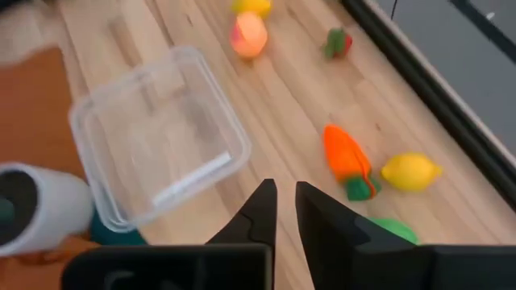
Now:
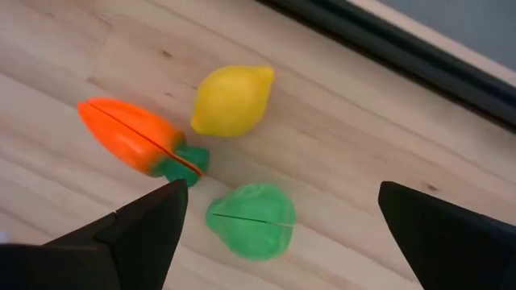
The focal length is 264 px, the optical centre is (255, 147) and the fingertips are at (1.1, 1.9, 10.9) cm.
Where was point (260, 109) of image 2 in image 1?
[424, 185]
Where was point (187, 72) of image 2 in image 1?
[384, 142]
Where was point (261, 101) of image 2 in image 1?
[427, 182]
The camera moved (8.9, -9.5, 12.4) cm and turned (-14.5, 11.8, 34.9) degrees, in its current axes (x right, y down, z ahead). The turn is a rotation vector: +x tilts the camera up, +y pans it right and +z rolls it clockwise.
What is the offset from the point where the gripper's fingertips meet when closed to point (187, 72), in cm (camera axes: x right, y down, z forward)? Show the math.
Same point in image 1: (384, 142)
Lens distortion: small
Without the rotation = (384, 142) rotated by (14.5, -11.8, -34.9) degrees = (286, 22)
Parallax in x = 286 - 187 = 99 px
Pixels from centre = 286 - 255 = 31 px
Depth = (focal length * move right - pixels from centre * move ahead) / parallax = (264 * 8.9 - 31 * 12.4) / 99 = (2349.6 - 384.4) / 99 = 1965.2 / 99 = 19.9 cm
Right of the camera = (x - centre x) * depth / focal length = (187 - 255) * 19.9 / 264 = -5.1 cm
Down from the camera = (y - centre y) * depth / focal length = (72 - 147) * 19.9 / 264 = -5.7 cm
From the fingertips = (right, down, depth) - fingertips = (-5.1, -5.7, 19.9) - (1.1, 1.9, 10.9) = (-6.2, -7.6, 9.0) cm
Between the fingers? no
